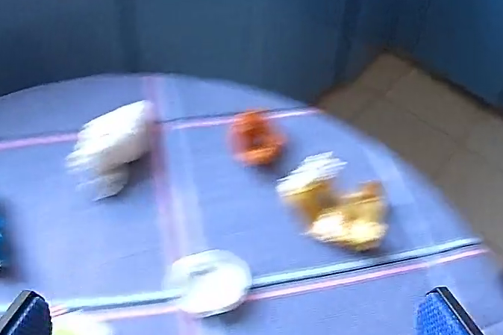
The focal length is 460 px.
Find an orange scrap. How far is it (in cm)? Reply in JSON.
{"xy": [257, 136], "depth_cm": 36.0}
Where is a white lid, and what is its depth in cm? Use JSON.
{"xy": [210, 282], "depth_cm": 28.1}
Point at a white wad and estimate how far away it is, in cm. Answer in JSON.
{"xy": [116, 142], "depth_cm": 32.5}
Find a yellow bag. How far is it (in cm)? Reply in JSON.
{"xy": [336, 202], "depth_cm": 31.1}
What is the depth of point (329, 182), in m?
0.302
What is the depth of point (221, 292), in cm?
27.5
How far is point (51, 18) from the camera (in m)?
0.524
